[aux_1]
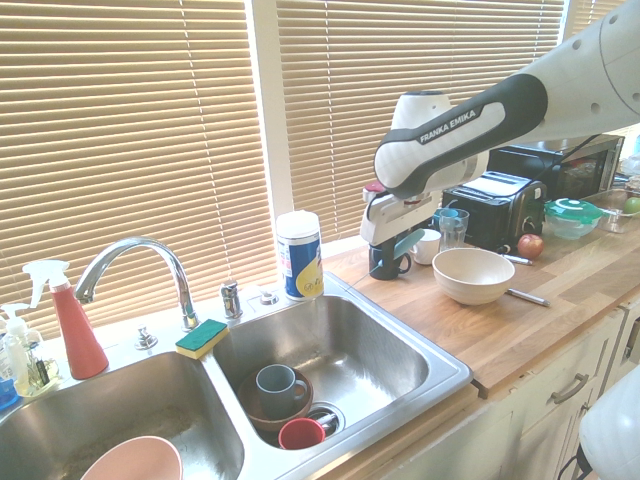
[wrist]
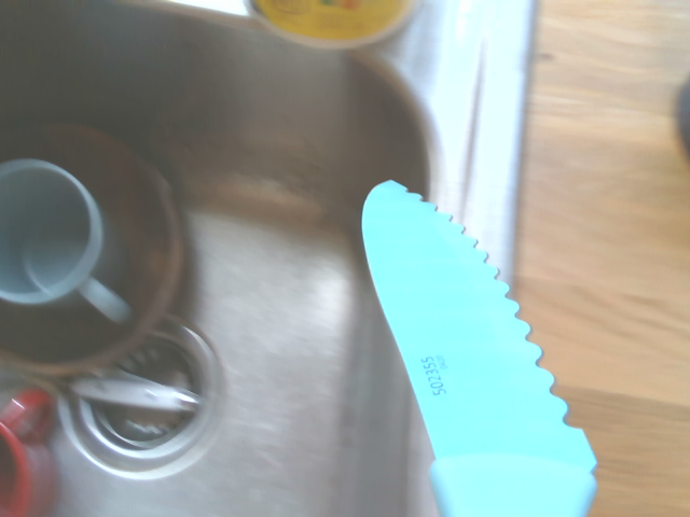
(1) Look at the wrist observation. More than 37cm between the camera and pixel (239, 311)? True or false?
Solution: true
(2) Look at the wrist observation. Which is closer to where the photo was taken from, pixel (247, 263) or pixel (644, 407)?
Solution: Pretty sure it's pixel (644, 407).
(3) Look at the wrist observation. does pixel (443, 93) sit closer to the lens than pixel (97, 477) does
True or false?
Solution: true
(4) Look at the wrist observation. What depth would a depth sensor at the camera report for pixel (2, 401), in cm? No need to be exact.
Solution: Depth: 49cm.
